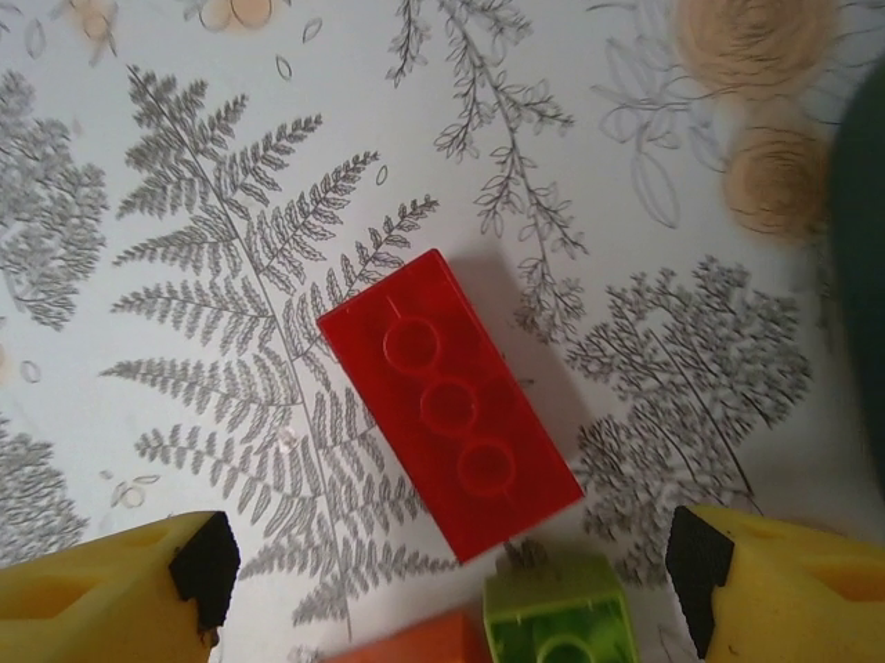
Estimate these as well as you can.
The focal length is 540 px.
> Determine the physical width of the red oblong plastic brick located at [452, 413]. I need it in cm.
~3.1 centimetres
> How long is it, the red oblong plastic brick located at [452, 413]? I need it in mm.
~63 millimetres
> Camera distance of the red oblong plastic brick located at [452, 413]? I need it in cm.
~11.9 centimetres
